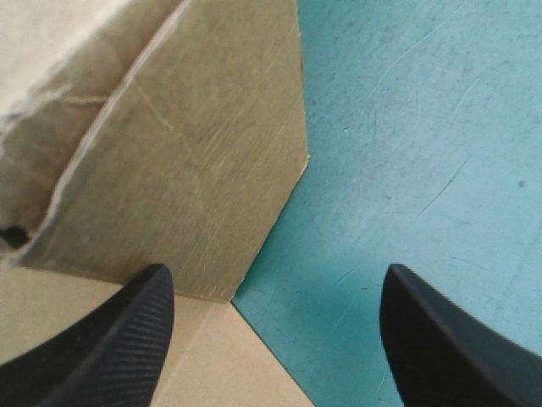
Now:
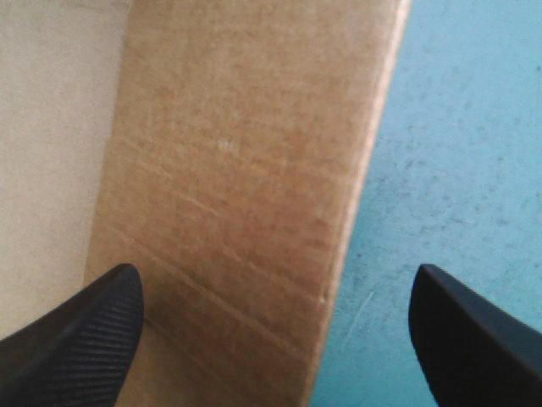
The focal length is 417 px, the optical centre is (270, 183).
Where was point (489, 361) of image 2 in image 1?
on the gripper
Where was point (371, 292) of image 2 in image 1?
[479, 76]
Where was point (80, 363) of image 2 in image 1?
on the gripper
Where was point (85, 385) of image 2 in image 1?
on the gripper
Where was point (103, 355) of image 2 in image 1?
on the gripper
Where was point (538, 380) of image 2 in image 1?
on the gripper
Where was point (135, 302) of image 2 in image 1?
on the gripper
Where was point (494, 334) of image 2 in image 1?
on the gripper
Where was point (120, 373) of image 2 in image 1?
on the gripper
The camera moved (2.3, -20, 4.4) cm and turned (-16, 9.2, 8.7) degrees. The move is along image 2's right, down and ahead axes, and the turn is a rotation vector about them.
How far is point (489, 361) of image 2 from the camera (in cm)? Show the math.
Match in image 1: it moves with the camera, so can't triangulate
Estimated depth ≈ 8.2 cm
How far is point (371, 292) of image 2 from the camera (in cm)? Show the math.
Match in image 1: (479, 76)
Lens distortion: small
Without the rotation = (479, 76) rotated by (16, -9.2, -8.7) degrees = (393, -78)
Shift in y = -78 - 292 = -370 px
Pixels from centre = -78 - 183 = -261 px
Depth = (focal length * move down - pixels from centre * move ahead) / shift = (417 * (-20) - (-261) * 4.4) / (-370) = (-8340 - (-1148.4)) / (-370) = -7191.6 / (-370) = 19.4 cm
